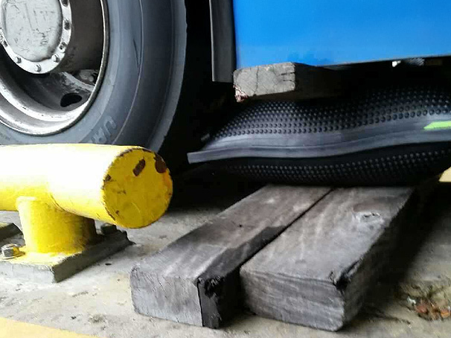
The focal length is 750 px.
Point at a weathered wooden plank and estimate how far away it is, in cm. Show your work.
Location: (215, 258)
Opposite edges: (144, 313), (328, 188)
Apparent size = sqrt((328 - 144)^2 + (313 - 188)^2) = 222 px
Physical size: about 38.6 cm
Distance from the camera = focal length * physical size / apparent size = 750 * 38.6 / 222 = 130.4 cm
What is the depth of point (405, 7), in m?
1.445
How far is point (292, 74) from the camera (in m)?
1.457
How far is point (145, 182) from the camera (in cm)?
138.1
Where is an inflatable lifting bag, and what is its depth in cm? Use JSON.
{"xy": [349, 137], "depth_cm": 158.4}
